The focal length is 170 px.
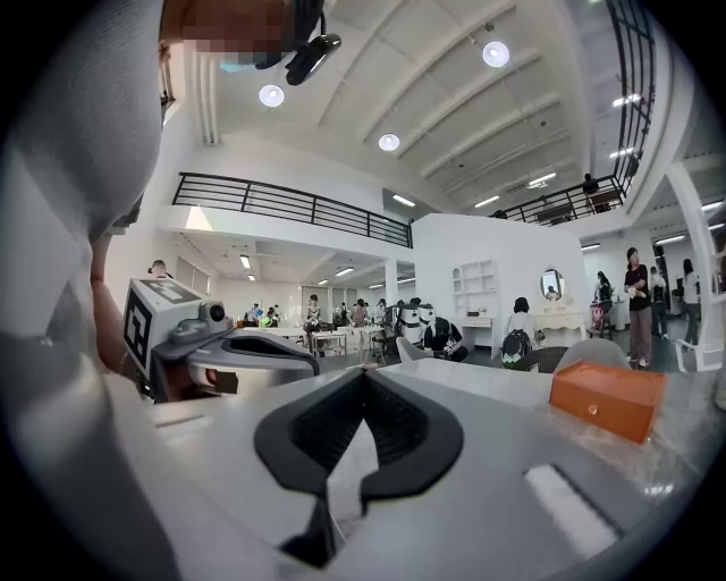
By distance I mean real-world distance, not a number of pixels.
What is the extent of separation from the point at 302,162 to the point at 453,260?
4.491m

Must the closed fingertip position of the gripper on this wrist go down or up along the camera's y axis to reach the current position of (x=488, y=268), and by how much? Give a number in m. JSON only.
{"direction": "up", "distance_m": 0.390}

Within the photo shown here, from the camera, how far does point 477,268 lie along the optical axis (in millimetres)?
3238

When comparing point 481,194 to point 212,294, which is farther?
point 481,194

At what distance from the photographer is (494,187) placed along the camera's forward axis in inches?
227.76

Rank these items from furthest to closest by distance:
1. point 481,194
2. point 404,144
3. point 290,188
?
1. point 481,194
2. point 404,144
3. point 290,188

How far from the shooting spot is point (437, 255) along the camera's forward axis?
4.166 meters

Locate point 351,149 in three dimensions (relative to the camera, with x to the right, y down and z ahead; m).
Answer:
(-0.507, -4.199, 4.470)

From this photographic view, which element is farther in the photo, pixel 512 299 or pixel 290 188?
pixel 290 188

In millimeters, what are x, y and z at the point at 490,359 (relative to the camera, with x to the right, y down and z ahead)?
(2154, 1300, 2481)

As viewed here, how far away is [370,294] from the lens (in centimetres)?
737.4

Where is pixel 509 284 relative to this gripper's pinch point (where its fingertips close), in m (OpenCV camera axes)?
(2.743, -0.066, 2.630)

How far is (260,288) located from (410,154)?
7527mm

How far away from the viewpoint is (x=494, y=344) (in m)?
2.573

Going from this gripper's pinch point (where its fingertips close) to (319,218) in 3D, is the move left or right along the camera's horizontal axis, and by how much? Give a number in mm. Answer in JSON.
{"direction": "left", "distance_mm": 1113}

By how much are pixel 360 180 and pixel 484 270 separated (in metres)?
4.106

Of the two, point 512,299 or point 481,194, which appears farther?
point 481,194

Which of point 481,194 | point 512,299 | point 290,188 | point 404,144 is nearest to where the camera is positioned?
point 512,299

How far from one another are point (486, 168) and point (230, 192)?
25.804 ft

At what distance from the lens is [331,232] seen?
3.722 meters

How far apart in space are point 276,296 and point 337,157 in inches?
216.71

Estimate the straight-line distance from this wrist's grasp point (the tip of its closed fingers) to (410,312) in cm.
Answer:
359.2

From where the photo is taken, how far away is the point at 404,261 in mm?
4833

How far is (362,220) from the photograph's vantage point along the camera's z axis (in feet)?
14.730

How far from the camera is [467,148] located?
4.229 metres

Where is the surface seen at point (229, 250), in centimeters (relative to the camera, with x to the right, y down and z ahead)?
(-365.8, -92.4, 378.5)

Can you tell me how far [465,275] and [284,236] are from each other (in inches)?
153.66
